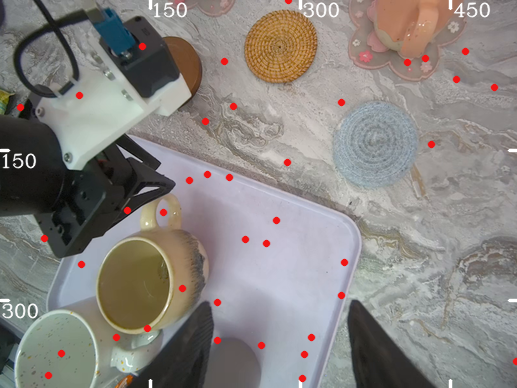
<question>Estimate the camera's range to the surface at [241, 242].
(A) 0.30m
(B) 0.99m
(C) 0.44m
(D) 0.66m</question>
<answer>(A)</answer>
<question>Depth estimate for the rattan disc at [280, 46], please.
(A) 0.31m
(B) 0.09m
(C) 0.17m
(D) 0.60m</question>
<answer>(A)</answer>
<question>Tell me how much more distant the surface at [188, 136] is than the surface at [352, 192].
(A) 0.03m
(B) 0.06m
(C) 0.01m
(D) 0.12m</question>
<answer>(B)</answer>
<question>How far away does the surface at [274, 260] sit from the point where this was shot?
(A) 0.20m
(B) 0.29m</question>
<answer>(B)</answer>
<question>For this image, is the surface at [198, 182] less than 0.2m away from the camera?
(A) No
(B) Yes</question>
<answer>(A)</answer>
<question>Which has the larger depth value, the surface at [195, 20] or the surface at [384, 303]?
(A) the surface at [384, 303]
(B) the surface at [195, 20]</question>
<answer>(B)</answer>
